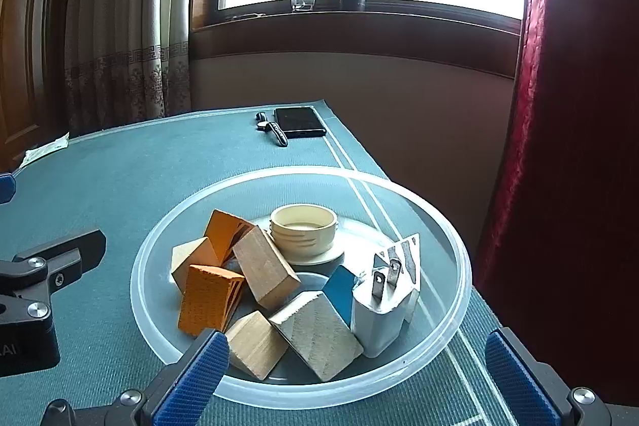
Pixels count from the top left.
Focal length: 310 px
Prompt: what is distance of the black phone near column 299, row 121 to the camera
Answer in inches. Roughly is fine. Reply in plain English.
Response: The z-distance from the camera to the black phone near column 299, row 121 is 20 in.

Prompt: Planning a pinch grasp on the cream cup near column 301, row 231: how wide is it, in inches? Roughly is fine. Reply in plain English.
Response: The width of the cream cup near column 301, row 231 is 2 in.

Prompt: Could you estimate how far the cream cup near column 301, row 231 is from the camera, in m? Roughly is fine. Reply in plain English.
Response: From where the picture was taken, the cream cup near column 301, row 231 is about 0.21 m away.

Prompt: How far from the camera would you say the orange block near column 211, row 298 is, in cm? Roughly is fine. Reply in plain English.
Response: From where the picture was taken, the orange block near column 211, row 298 is about 17 cm away.

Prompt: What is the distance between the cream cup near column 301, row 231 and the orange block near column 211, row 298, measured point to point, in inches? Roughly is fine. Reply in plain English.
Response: The straight-line distance between the cream cup near column 301, row 231 and the orange block near column 211, row 298 is 3 in.

